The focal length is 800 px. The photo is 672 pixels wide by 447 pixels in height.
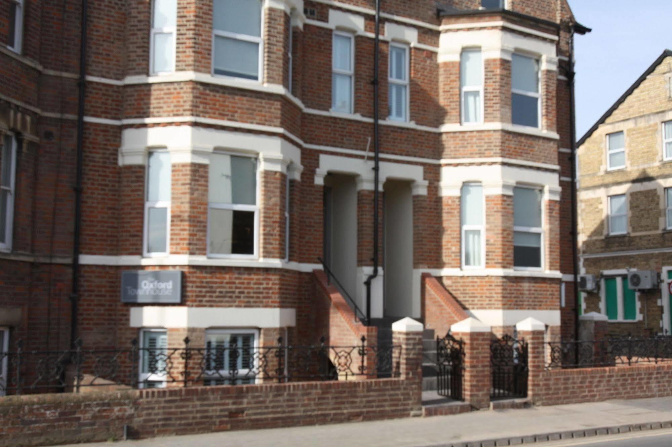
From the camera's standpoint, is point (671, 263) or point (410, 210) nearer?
point (410, 210)

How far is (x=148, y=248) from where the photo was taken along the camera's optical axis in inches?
562

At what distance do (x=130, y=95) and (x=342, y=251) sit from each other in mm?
5836

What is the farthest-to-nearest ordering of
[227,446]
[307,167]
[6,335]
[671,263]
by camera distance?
[671,263] → [307,167] → [6,335] → [227,446]

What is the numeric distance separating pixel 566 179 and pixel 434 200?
475 centimetres

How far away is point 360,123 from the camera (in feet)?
57.5

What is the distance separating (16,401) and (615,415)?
31.3 feet

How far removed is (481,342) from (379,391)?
2255mm

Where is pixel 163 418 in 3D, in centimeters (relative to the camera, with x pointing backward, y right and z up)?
(-1118, -241, -272)

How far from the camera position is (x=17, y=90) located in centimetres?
1338

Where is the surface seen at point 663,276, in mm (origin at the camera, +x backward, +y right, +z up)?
(-30875, 12606, -2049)

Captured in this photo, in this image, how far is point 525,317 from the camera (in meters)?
18.1

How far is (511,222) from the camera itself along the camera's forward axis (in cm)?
1808

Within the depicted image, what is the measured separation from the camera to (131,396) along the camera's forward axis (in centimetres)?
1101

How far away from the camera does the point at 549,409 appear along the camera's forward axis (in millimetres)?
14180

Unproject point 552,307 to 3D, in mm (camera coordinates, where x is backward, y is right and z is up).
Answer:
(-18609, 5026, -1944)

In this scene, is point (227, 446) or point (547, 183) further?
point (547, 183)

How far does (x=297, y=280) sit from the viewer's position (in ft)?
51.7

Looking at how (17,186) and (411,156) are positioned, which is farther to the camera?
(411,156)

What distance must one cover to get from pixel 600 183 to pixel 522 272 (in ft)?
58.6

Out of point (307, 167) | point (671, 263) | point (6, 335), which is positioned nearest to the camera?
point (6, 335)

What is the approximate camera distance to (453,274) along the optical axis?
18.1 m

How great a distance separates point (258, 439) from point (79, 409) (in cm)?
243
